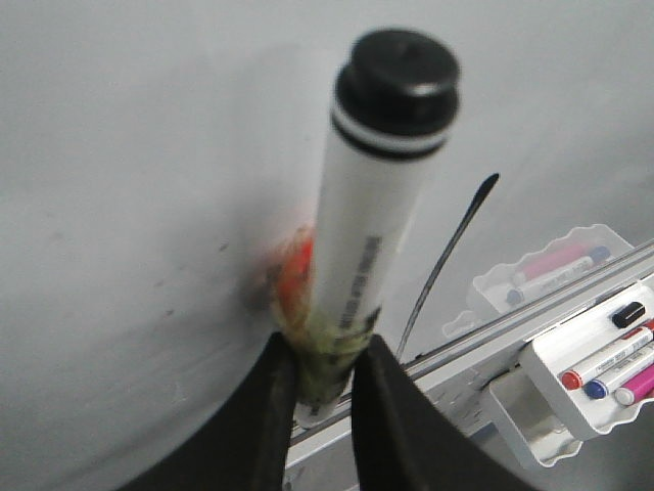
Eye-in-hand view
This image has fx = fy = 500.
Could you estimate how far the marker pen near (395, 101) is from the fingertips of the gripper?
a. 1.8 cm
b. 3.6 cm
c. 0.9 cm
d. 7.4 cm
d

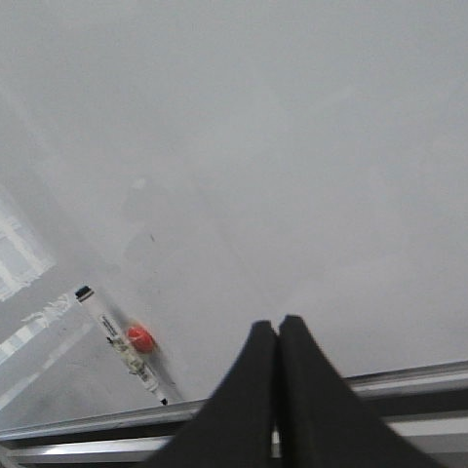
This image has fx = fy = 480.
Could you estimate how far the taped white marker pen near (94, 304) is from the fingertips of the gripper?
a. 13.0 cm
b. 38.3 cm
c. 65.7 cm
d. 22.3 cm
b

